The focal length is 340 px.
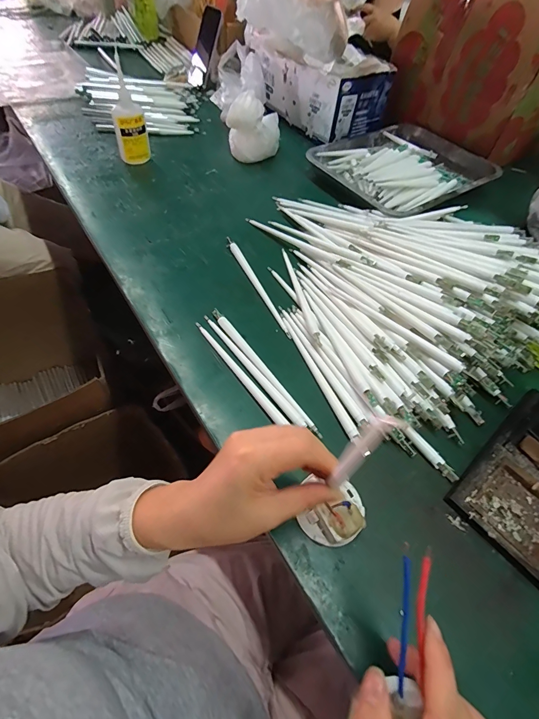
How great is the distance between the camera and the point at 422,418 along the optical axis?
1.189ft

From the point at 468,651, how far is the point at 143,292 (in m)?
0.49

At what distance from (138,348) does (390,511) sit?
1.09m

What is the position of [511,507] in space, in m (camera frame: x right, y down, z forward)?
(0.234, 0.143, 0.332)

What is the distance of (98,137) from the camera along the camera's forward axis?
69.8 centimetres

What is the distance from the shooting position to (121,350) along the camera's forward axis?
119.2cm

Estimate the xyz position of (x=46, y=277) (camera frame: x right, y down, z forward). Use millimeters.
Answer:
(-581, -215, 894)

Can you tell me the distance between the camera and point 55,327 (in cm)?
103.8

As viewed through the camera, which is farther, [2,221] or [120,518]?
[2,221]

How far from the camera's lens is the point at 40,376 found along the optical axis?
1137mm

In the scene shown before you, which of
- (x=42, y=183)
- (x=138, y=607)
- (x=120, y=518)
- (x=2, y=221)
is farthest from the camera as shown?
(x=42, y=183)

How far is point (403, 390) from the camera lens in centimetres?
36.8

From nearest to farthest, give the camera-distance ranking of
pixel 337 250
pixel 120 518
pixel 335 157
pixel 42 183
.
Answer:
pixel 120 518 → pixel 337 250 → pixel 335 157 → pixel 42 183

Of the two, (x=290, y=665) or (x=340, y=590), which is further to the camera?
(x=290, y=665)

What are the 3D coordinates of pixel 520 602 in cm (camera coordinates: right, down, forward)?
(21.1, 20.4, 28.8)

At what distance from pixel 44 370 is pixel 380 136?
1172 millimetres

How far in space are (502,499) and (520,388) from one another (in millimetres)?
161

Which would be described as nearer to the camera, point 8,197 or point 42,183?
point 8,197

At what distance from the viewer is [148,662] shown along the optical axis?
32.0 cm

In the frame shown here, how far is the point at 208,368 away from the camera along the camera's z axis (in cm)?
40.3

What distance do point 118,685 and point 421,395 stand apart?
37.5 cm

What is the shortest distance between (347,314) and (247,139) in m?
0.43

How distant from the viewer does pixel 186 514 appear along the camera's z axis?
251 millimetres
